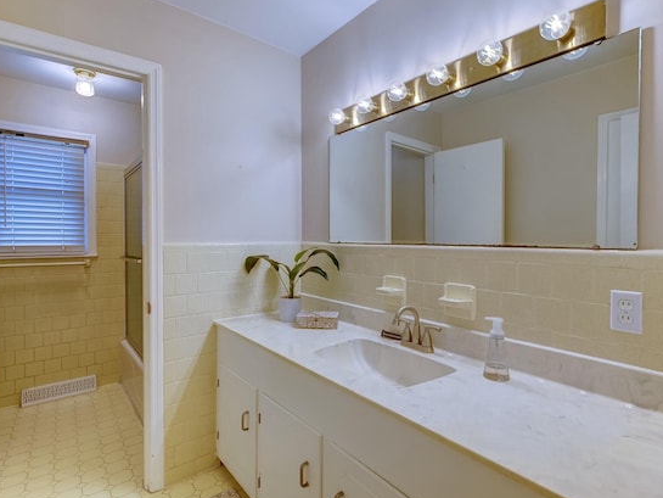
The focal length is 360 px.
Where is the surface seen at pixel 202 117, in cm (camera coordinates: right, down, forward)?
(-66, -68, 185)

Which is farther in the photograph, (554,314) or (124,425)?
(124,425)

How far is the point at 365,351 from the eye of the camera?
1.54 meters

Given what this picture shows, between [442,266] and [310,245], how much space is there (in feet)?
2.96

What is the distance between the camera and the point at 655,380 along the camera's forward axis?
2.99 feet

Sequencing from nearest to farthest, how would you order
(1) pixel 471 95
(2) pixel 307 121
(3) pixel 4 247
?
(1) pixel 471 95, (2) pixel 307 121, (3) pixel 4 247

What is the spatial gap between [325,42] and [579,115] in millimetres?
1428

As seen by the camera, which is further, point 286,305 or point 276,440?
point 286,305

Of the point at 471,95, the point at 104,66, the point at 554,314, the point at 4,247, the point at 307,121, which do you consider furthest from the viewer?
the point at 4,247

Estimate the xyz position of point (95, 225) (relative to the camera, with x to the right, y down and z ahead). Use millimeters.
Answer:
(-1851, -183, 2849)

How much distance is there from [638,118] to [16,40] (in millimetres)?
2162

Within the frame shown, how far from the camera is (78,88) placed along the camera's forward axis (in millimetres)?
2350

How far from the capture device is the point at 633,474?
65 cm

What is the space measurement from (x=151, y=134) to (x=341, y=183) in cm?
95

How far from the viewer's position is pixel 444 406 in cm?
92

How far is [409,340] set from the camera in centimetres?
144

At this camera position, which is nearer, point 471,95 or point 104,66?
point 471,95

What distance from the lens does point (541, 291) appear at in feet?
3.72

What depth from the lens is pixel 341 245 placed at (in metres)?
1.91

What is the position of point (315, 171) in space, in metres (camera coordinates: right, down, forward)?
(-0.09, -0.46, 2.10)

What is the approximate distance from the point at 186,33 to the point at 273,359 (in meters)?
1.64

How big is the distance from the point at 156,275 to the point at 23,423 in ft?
5.45

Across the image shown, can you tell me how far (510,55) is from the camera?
1.21m
